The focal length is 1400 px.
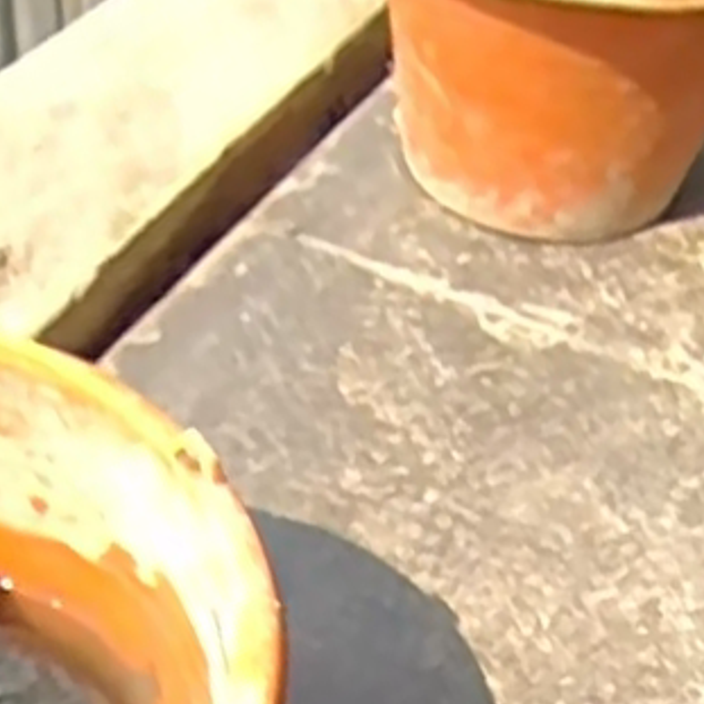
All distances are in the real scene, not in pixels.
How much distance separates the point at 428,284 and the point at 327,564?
229 millimetres

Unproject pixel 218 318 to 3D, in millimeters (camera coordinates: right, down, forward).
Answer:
(-78, -19, 829)

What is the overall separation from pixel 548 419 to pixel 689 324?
12.7cm

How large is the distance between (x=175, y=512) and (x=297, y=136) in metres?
0.51

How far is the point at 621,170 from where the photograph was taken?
0.84 m

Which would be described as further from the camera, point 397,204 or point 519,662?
point 397,204

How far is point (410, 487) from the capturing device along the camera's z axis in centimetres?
73.9

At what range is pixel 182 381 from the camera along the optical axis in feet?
2.55

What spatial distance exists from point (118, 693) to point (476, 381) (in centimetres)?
32.4

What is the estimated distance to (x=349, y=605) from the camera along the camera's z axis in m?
0.68

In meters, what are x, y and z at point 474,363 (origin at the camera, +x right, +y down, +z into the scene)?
(0.071, 0.007, 0.815)

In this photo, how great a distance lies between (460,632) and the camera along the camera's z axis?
0.67 metres

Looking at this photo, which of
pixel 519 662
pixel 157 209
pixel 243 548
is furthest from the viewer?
pixel 157 209

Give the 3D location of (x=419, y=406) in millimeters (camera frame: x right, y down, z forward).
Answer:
(38, 31, 785)

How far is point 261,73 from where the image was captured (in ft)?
3.17

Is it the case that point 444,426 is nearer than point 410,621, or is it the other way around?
point 410,621

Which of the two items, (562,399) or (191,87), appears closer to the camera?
(562,399)

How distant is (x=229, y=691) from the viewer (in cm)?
42.9

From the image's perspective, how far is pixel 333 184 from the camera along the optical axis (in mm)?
940

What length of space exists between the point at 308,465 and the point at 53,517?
8.92 inches

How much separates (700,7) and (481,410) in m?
0.25

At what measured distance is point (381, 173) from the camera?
0.95 m

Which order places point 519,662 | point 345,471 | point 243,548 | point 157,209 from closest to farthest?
point 243,548, point 519,662, point 345,471, point 157,209
